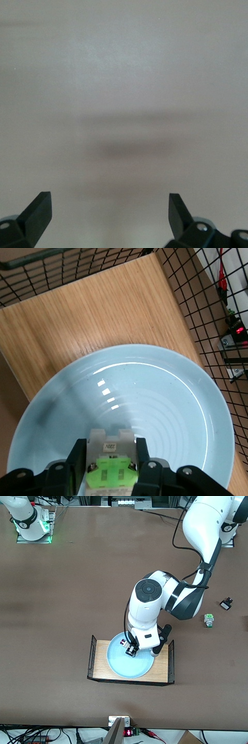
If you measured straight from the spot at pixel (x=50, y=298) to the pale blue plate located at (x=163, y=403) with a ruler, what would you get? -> about 13.1 cm
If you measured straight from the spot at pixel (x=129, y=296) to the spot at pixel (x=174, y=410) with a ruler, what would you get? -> about 11.0 cm
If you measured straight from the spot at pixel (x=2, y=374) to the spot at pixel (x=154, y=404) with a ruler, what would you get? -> about 23.4 cm
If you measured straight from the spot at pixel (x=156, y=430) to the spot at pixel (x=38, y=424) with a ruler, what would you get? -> about 10.2 cm
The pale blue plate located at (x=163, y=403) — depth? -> about 18.3 cm
